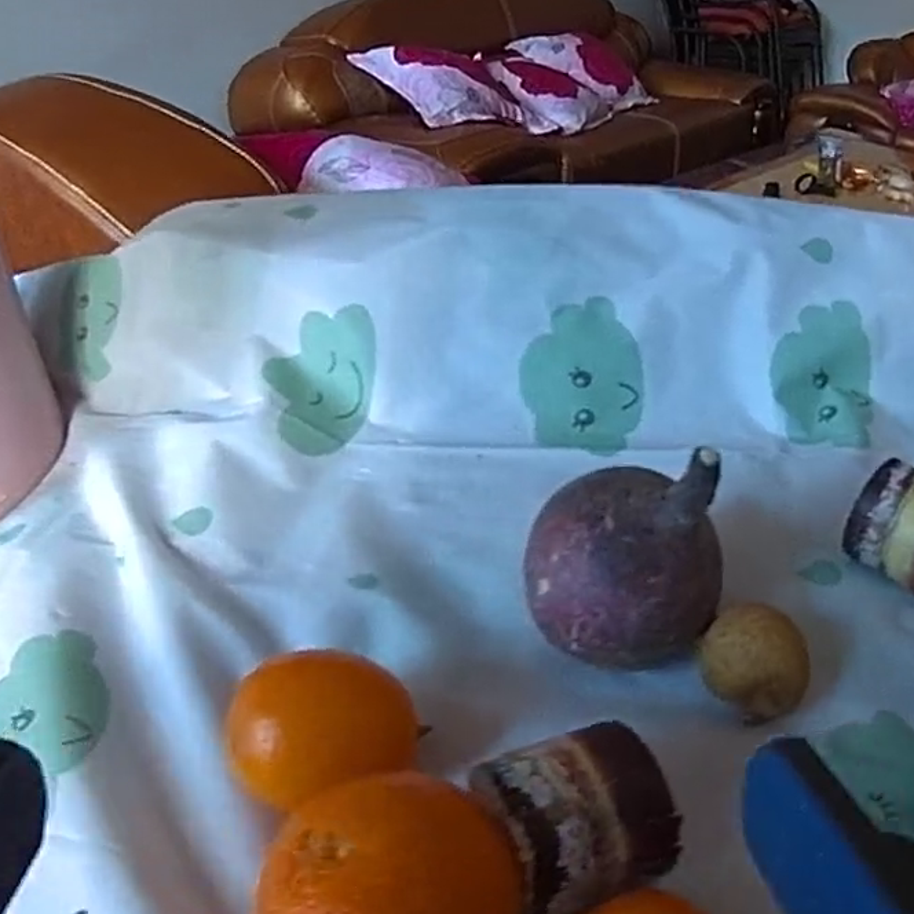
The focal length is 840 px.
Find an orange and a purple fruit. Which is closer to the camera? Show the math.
Orange: pixel (387, 898), depth ≈ 12.3 cm
Purple fruit: pixel (624, 549), depth ≈ 18.1 cm
Depths: 12.3 < 18.1
Answer: orange
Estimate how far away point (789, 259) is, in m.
0.284
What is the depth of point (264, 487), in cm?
27.2
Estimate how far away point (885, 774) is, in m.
0.166
